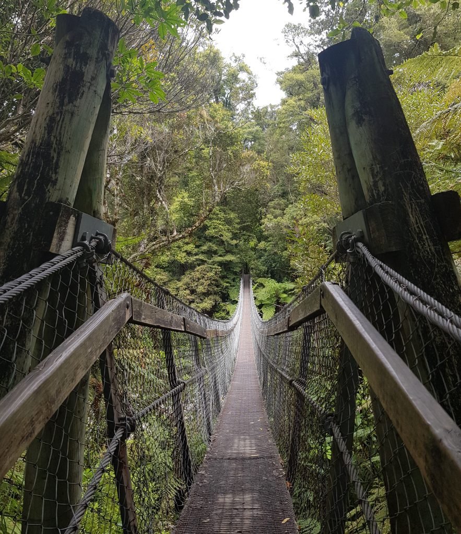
Distance of the wooden handrail at (163, 319) from the lens?
(1) 2.09 metres
(2) 1.30 metres
1
distance camera the wooden post at (178, 417)
(1) 5.13 metres
(2) 10.20 metres
(3) 2.57 metres
(4) 1.29 metres
3
